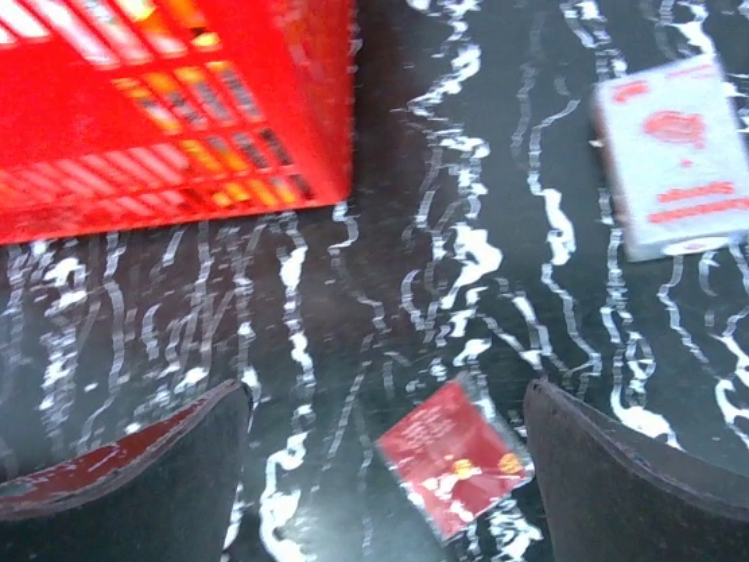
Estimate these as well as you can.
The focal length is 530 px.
**Question:** how far away is the small red packet @ (457, 461) from the camera in this shot
(Unit: inches)
**Answer:** 12.0 inches.

**Question:** I'm about to grab the small red packet @ (457, 461). How wide is it in inches?
**Answer:** 2.8 inches.

